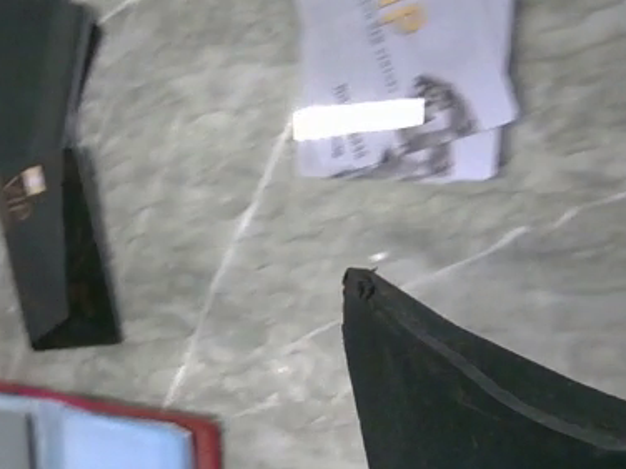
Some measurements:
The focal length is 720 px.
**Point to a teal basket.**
No teal basket visible

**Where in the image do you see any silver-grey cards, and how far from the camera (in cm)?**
(408, 19), 23.3cm

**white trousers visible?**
No

